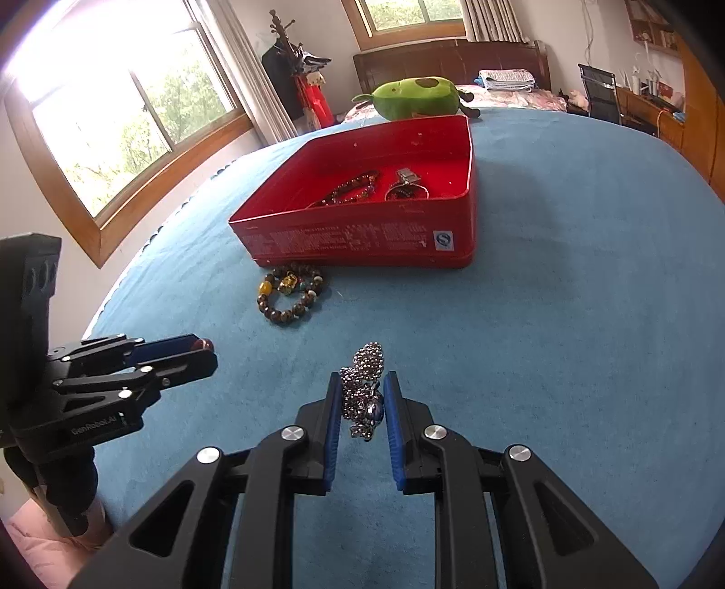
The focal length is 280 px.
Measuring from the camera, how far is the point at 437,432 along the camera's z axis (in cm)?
7.7

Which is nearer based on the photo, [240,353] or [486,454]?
[486,454]

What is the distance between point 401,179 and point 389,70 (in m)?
2.598

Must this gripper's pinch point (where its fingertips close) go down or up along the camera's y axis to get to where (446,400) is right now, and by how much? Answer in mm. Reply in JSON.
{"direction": "down", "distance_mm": 22}

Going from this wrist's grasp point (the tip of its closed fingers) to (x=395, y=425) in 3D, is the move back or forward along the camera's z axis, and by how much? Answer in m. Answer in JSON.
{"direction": "back", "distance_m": 0.046}

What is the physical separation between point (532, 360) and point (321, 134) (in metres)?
0.734

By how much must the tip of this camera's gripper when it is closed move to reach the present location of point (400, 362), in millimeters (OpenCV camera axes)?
(26, 0, 62)

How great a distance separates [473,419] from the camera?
0.152 meters

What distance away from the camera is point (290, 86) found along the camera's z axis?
5.659 ft

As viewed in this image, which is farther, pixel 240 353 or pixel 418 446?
pixel 240 353

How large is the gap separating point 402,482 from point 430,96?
592 mm

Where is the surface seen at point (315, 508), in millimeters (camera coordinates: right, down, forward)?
(-31, 128, 145)

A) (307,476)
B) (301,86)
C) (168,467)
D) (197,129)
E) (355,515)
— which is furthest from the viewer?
(301,86)

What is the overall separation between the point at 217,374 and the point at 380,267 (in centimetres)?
18.5

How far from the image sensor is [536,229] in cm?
22.3

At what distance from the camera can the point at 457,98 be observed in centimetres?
42.6

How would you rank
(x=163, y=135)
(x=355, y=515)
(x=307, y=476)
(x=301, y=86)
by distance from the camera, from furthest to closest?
1. (x=301, y=86)
2. (x=163, y=135)
3. (x=355, y=515)
4. (x=307, y=476)

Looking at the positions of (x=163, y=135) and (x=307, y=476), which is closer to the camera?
(x=307, y=476)

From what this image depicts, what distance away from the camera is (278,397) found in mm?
202

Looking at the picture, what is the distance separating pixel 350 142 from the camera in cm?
37.5

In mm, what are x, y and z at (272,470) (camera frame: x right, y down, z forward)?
(-24, 43, 62)

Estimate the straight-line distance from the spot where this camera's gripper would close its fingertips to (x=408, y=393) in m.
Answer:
0.058

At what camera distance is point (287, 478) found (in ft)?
0.207

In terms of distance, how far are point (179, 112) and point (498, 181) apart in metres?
2.002

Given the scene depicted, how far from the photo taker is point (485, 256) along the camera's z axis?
22.4cm

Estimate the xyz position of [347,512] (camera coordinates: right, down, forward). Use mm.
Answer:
(-9, 125, 139)

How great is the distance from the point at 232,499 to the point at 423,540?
0.121 metres
